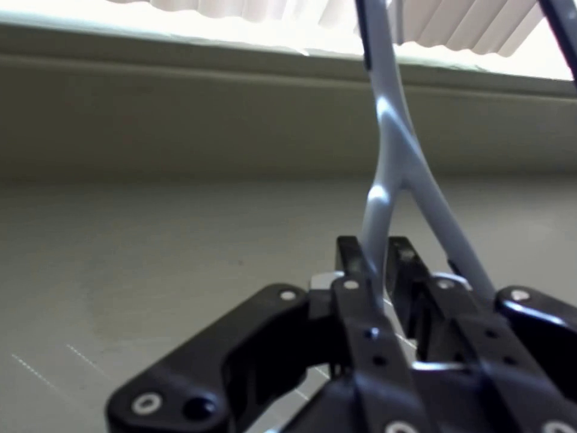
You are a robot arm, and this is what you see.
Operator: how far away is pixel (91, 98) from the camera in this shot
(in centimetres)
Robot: 21.6 centimetres.
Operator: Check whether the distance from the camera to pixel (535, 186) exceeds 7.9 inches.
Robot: Yes.
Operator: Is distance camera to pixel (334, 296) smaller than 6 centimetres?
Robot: No.
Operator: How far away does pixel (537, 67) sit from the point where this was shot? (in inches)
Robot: 11.6 inches.
